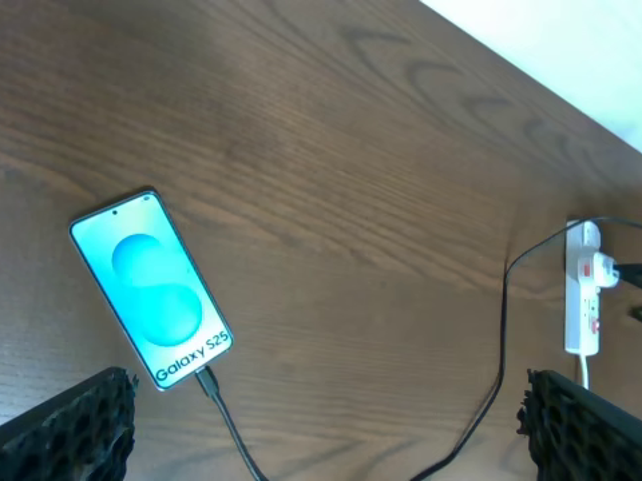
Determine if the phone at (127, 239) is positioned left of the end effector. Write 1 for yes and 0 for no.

1

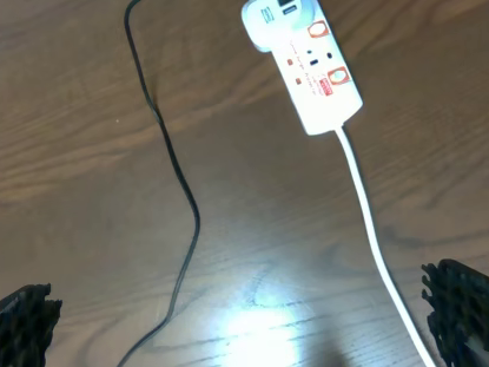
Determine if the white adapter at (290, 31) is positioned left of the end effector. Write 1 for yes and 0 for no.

0

